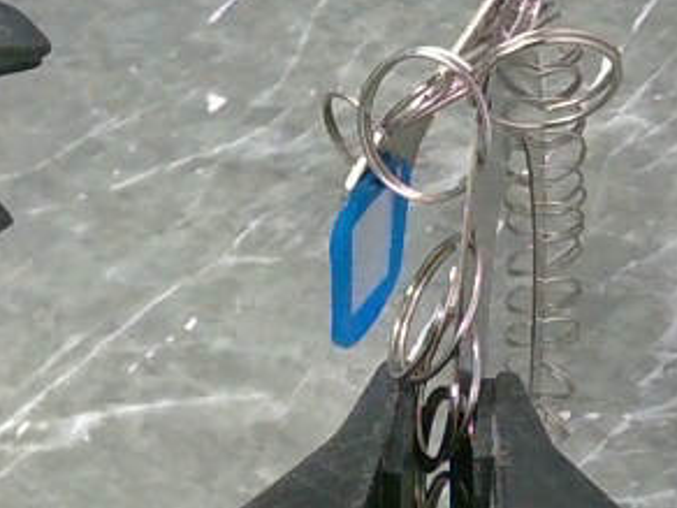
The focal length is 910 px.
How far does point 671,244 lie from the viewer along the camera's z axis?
371mm

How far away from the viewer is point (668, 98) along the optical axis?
0.415 m

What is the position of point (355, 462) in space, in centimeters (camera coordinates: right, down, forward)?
(0.2, 2.3, 10.2)

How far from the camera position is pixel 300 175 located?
45.4 centimetres

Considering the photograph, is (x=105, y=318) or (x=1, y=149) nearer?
(x=105, y=318)

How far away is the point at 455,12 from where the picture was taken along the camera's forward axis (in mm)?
489

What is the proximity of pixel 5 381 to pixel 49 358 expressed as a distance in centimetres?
2.2

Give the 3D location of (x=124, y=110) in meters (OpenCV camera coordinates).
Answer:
(-0.113, -0.077, 0.517)

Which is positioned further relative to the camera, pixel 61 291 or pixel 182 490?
pixel 61 291

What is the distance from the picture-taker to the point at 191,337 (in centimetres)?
41.8

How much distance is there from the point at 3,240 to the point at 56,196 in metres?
0.033

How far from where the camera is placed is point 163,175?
0.481m

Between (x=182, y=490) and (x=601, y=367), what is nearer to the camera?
(x=601, y=367)

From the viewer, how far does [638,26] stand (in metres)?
0.446

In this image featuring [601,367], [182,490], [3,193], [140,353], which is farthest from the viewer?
[3,193]

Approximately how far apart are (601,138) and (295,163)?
0.150m

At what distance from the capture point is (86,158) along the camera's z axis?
0.504 meters

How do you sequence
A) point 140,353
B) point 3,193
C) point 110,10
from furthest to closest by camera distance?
point 110,10 → point 3,193 → point 140,353

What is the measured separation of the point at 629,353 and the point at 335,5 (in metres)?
0.271

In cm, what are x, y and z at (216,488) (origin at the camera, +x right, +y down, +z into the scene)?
(-4.7, 9.3, 37.3)

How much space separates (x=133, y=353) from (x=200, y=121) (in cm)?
13.6

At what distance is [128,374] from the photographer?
0.417 meters

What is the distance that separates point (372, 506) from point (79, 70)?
498mm
